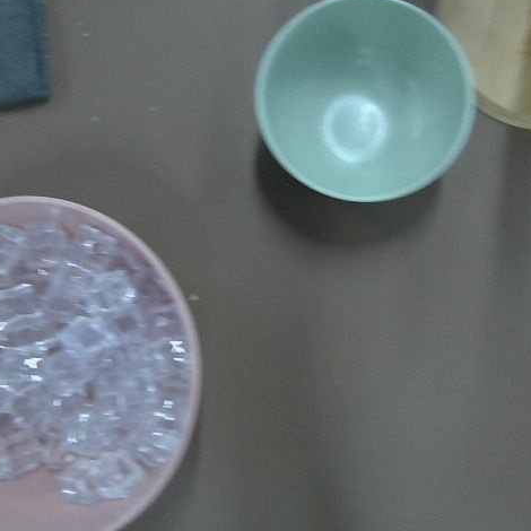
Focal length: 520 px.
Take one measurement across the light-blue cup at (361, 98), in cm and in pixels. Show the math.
True span: about 13.6 cm
Opposite edges: (254, 98), (475, 98)
Apparent span = 475 - 254 = 221 px
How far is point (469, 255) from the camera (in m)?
0.349
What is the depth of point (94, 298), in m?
0.328
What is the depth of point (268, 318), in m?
0.352
